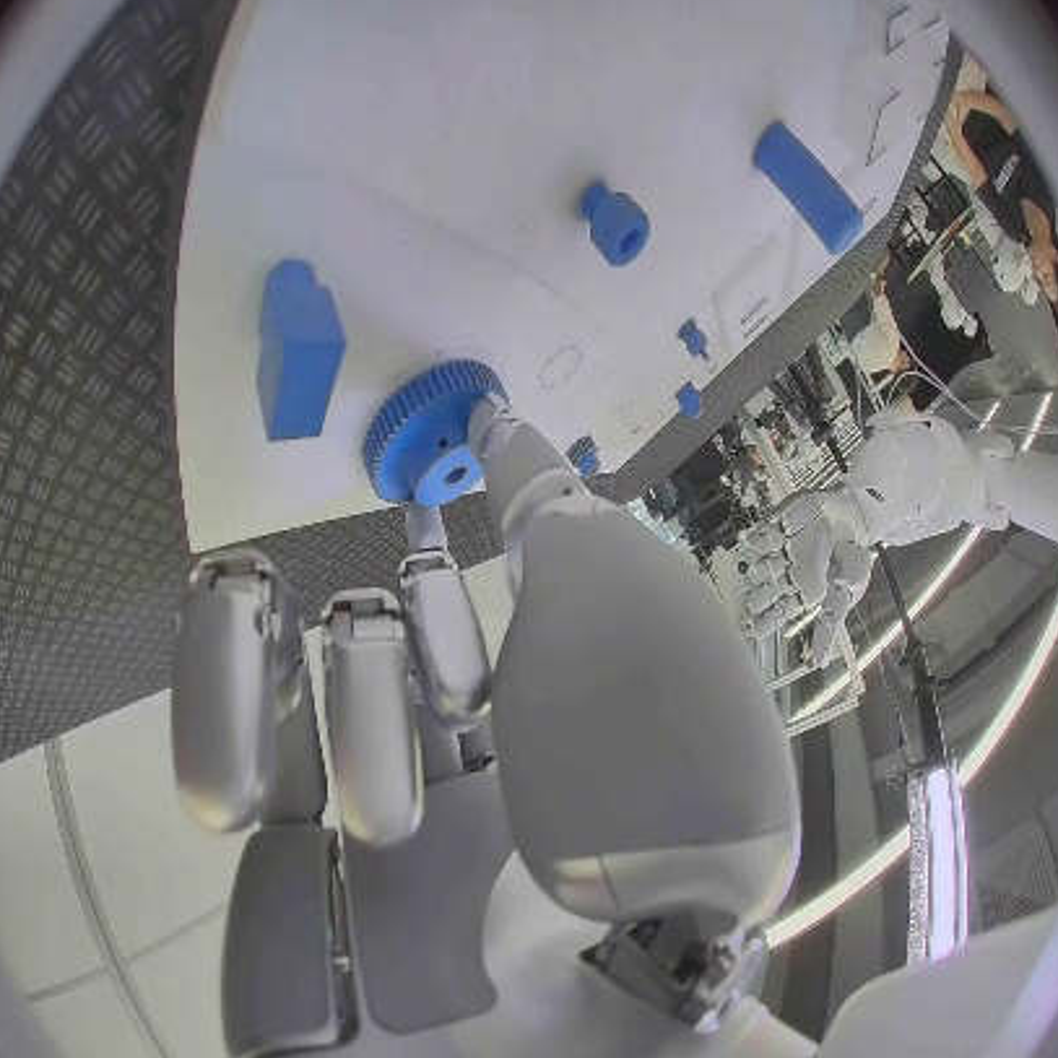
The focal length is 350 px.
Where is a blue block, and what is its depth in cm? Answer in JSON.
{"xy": [300, 328], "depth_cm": 5.0}
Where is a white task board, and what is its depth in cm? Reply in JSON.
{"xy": [427, 196], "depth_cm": 5.8}
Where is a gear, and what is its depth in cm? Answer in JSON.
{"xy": [417, 443], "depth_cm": 11.4}
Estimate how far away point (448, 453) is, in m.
0.12
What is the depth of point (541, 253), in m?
0.09
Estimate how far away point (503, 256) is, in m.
0.08
